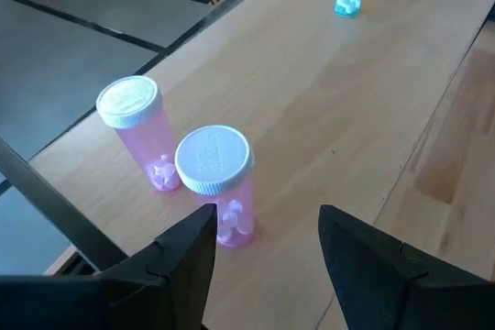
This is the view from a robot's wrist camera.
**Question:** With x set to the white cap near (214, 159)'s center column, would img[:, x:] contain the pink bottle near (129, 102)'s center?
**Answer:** no

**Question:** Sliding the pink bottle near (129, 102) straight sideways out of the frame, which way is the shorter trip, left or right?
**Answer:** left

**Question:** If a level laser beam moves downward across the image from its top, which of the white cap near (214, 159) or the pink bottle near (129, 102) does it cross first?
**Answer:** the pink bottle

